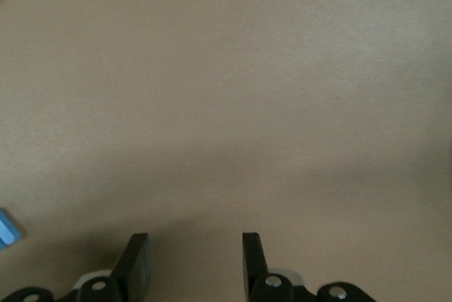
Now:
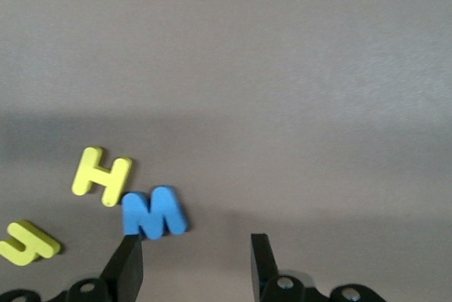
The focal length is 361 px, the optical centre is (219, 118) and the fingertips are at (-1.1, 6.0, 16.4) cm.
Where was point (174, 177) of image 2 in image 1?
[1, 202]
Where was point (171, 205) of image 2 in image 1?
out of view
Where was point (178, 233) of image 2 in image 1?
[11, 242]
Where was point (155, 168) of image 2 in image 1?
out of view
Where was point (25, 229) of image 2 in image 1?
out of view
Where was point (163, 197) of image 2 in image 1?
out of view
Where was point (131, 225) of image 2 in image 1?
out of view
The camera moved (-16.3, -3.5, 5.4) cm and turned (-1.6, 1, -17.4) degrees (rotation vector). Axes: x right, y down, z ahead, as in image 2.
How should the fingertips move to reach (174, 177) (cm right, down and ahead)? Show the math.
Same point in image 1: (1, 202)
Lens distortion: small
Corrected for the turn = (1, 202) rotated by (1.6, -1, 17.4) degrees = (-21, 122)
Disparity in x = -21 − 174 = -195 px
Pixels from centre = -21 − 219 = -240 px
Depth = (focal length × move right − pixels from centre × move ahead) / disparity = (361 × (-16.3) − (-240) × 5.4) / (-195) = (-5884.3 − (-1296)) / (-195) = -4588.3 / (-195) = 23.5 cm
Right of the camera = (x − centre x) × depth / focal length = (174 − 219) × 23.5 / 361 = -2.9 cm
Down from the camera = (y − centre y) × depth / focal length = (177 − 118) × 23.5 / 361 = 3.8 cm
From the fingertips = (right, down, depth) − fingertips = (-2.9, 3.8, 23.5) − (-1.1, 6.0, 16.4) = (-1.8, -2.2, 7.1) cm
Is that point where the fingertips would close? no
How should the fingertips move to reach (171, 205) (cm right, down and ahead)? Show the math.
Same point in image 1: out of view, so can't triangulate
Depth by eye ≈ 22.3 cm
Right of the camera = (x − centre x) × depth / focal length = (171 − 219) × 22.3 / 361 = -3.0 cm
Down from the camera = (y − centre y) × depth / focal length = (205 − 118) × 22.3 / 361 = 5.4 cm
From the fingertips = (right, down, depth) − fingertips = (-3.0, 5.4, 22.3) − (-1.1, 6.0, 16.4) = (-1.9, -0.6, 5.9) cm
Is that point where the fingertips would close? no
